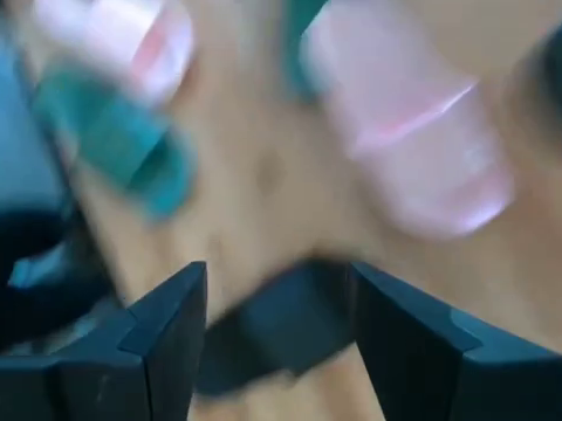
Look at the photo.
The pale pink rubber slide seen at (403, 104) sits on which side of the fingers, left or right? right
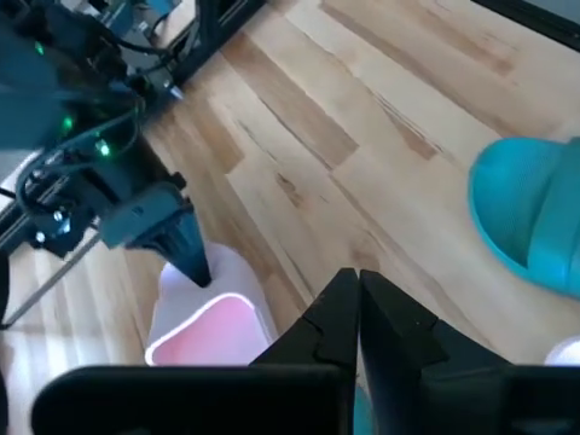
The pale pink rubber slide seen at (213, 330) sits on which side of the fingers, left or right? left
